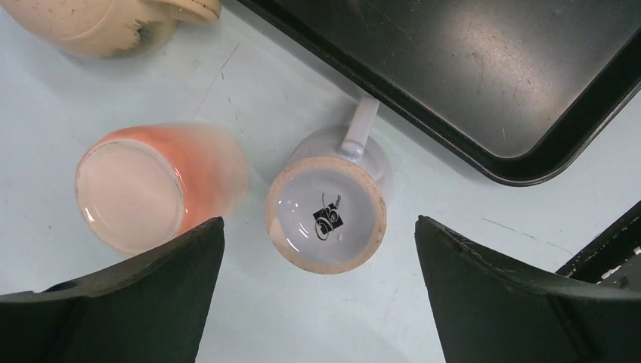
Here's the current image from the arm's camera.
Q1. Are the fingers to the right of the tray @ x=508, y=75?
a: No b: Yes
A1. a: No

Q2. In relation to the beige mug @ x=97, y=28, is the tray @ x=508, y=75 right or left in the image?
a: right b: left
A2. a: right

